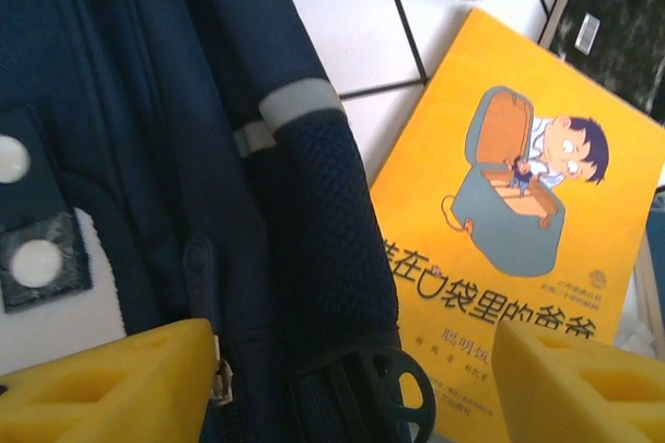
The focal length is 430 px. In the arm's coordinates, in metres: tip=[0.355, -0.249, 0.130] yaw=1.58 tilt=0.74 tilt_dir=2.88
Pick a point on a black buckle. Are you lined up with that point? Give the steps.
Black buckle: pixel (377, 394)
Where the gripper would land if it went straight down: (329, 330)
Gap right in the image ≈ 0.010 m
Gap up in the image ≈ -0.014 m
Image right, in the arm's axes = (cos(yaw), sin(yaw)) = (cos(1.58), sin(1.58)) = (-0.009, 1.000)
Image up, in the arm's axes = (-sin(yaw), cos(yaw)) = (-1.000, -0.009)
Move = gap right * image right + gap up * image up = 0.010 * (-0.009, 1.000) + (-0.014) * (-1.000, -0.009) = (0.014, 0.010) m
New position = tip + move = (0.355, -0.249) + (0.014, 0.010) = (0.369, -0.239) m
Length of the move = sqrt(0.014^2 + 0.010^2) = 0.017 m
Lined up (within 0.02 m)? 0.017 < 0.02, so yes
